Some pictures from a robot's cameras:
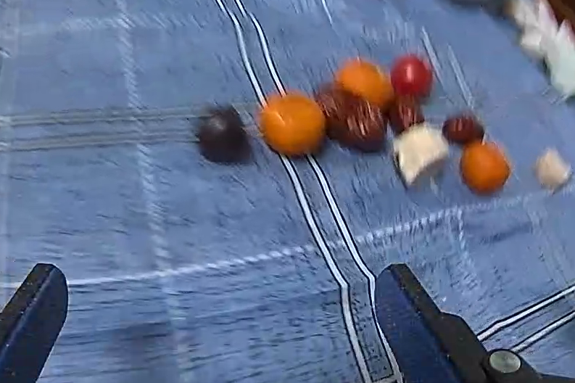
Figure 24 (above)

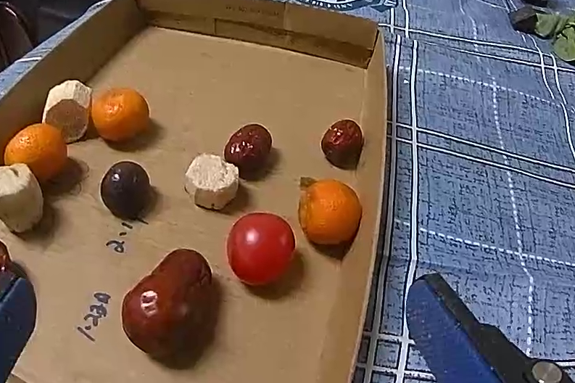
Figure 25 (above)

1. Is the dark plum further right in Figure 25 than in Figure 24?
no
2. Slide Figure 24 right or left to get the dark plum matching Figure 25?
left
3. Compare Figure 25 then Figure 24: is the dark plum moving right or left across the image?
right
